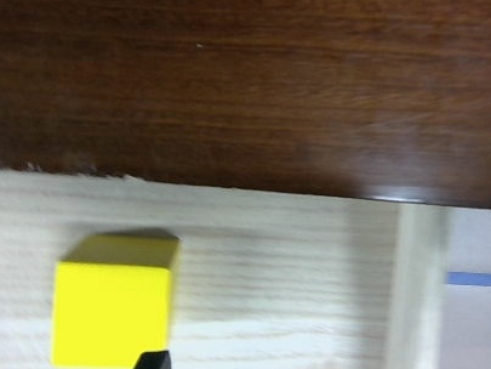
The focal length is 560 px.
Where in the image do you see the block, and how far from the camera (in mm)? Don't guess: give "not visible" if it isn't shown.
113,300, 259 millimeters
